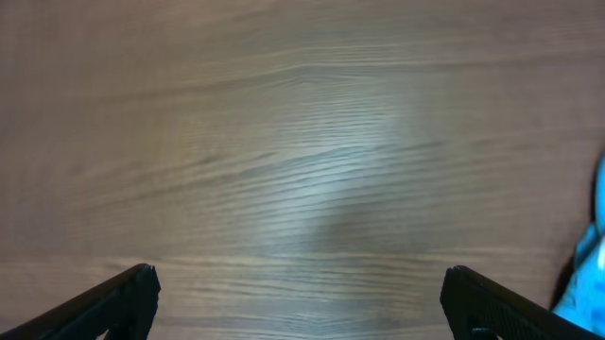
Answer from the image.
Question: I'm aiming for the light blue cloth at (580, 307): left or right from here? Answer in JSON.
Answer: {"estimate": "right"}

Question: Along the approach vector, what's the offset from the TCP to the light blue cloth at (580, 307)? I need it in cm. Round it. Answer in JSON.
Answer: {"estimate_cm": 13}

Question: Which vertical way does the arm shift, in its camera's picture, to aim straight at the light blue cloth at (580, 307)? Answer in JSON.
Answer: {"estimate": "down"}

